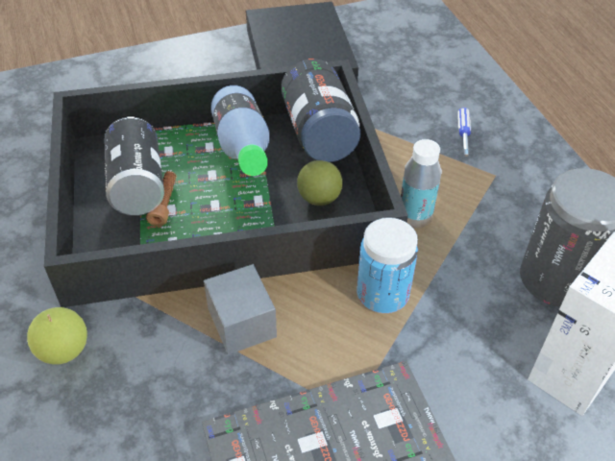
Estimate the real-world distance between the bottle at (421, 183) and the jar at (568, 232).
about 181 mm

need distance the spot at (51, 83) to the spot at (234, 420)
about 639 mm

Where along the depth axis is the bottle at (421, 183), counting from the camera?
about 863 mm

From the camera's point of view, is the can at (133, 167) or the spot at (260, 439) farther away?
the can at (133, 167)

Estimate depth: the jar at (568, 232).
about 754 mm

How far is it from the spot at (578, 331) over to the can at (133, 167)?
about 505 mm

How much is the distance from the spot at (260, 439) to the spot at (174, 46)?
about 693 mm

